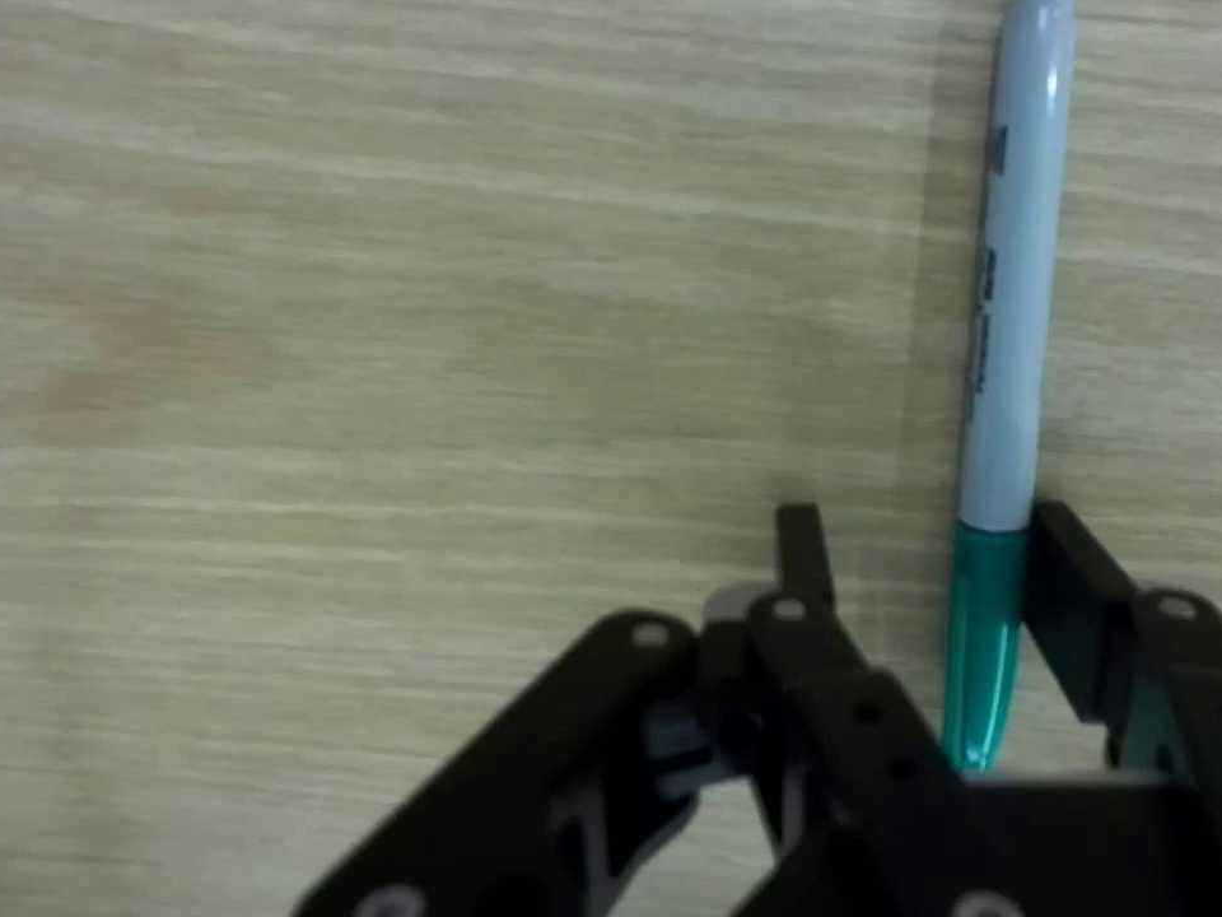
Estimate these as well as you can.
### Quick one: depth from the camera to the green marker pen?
That's 14.2 cm.

